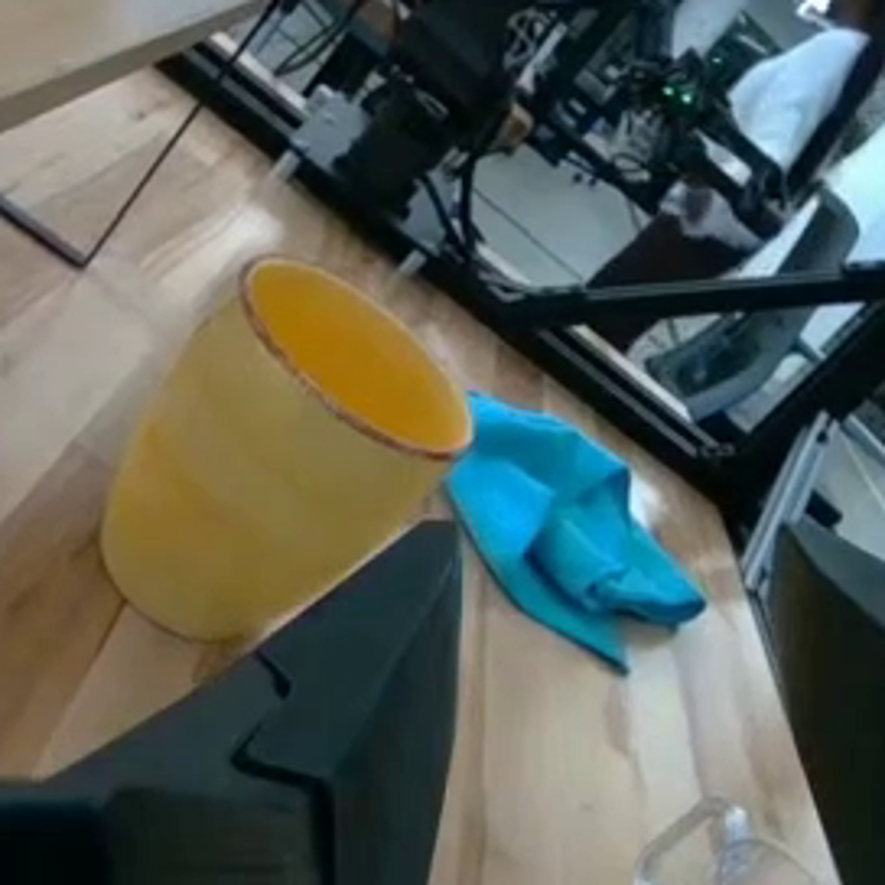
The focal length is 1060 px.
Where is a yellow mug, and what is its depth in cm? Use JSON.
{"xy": [304, 437], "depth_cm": 29.5}
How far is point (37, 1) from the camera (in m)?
0.236
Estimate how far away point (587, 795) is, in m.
0.420
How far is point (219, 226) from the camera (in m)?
0.593
